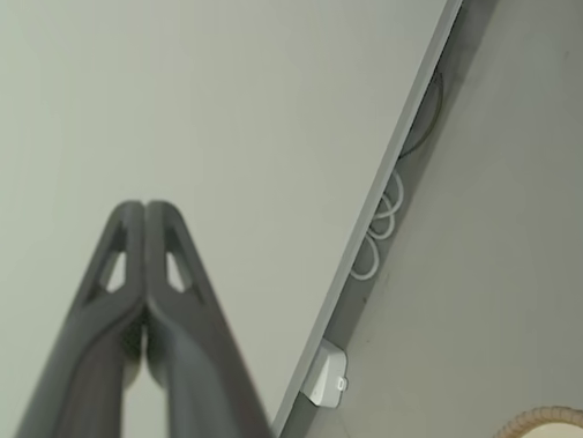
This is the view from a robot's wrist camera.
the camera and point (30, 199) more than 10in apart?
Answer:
Yes.
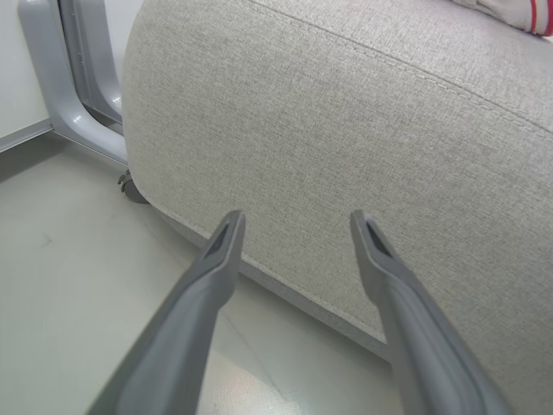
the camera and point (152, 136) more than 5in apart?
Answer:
Yes.
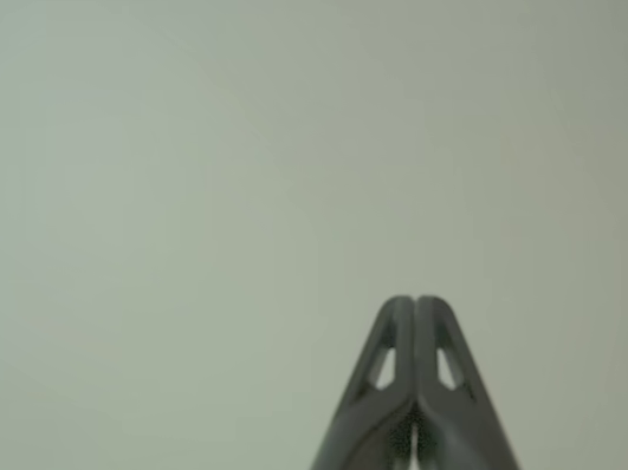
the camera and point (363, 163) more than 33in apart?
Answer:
No.
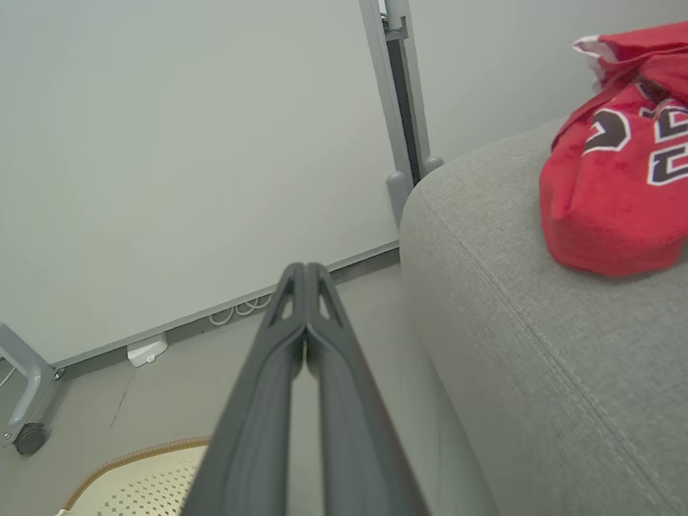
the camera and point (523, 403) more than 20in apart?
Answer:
No.
